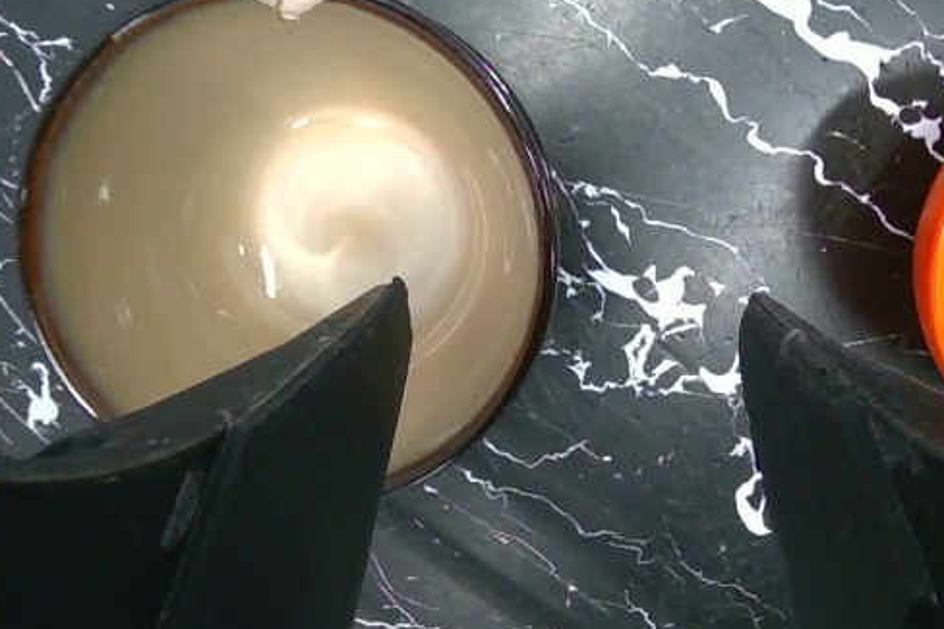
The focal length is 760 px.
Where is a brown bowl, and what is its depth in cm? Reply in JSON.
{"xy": [285, 206], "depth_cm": 19.4}
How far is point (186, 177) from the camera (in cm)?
17.2
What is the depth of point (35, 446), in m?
0.241
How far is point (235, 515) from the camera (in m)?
0.076
